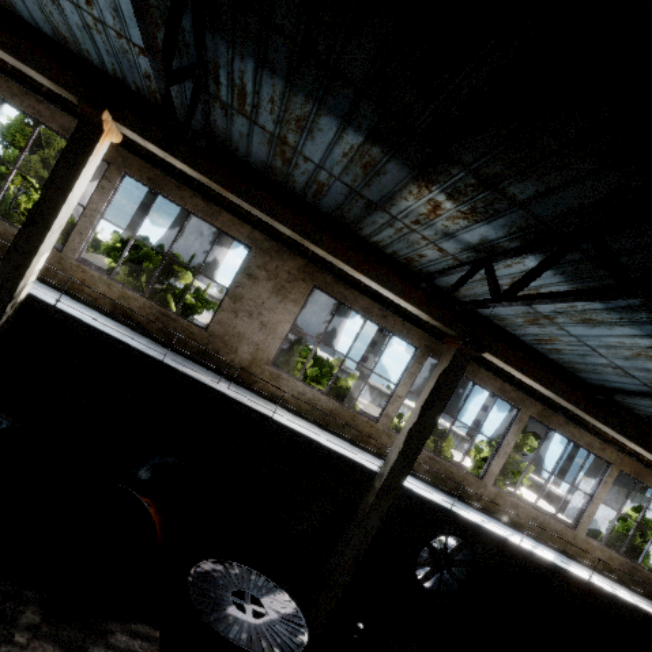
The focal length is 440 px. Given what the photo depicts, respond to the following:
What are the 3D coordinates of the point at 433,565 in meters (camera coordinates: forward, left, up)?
(13.37, -3.42, -7.70)

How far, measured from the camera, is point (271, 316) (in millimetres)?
12313

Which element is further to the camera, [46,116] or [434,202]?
[46,116]

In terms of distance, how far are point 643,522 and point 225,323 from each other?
4083 cm

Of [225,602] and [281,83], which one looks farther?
[281,83]

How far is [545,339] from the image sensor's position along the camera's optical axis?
42.6 ft

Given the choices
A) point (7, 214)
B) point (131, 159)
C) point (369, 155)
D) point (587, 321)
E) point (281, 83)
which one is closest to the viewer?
point (281, 83)

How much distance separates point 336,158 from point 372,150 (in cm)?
117

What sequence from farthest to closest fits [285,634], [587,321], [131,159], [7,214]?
1. [7,214]
2. [131,159]
3. [587,321]
4. [285,634]

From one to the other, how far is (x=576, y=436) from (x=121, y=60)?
16.7 metres

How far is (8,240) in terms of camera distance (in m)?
10.9

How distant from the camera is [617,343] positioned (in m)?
10.8

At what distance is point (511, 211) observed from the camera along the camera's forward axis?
8089 mm

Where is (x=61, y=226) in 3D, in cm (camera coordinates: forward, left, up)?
(874, 528, 195)

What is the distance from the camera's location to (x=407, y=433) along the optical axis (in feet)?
33.1

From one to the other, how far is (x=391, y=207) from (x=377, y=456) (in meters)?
7.18

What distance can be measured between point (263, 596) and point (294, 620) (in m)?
0.62

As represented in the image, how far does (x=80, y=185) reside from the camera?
8.70m

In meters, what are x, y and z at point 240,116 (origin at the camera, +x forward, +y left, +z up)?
(9.98, 1.90, 4.53)

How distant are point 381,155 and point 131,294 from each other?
7.26m

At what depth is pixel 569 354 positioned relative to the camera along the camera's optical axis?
13.1 metres

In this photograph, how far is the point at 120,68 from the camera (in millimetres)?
10843

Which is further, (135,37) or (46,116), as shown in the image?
(46,116)
